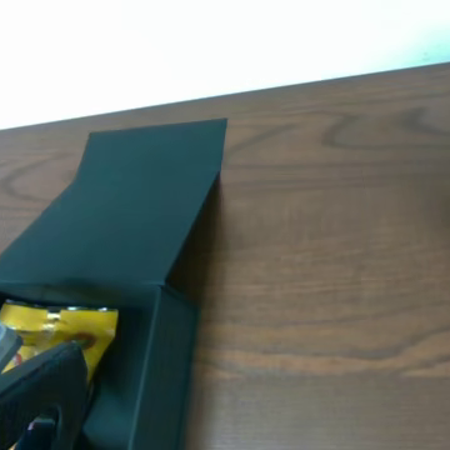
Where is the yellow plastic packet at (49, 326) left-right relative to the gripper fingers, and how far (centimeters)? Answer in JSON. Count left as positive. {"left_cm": 23.0}
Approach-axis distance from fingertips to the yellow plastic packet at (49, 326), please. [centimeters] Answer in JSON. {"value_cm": 25.0}
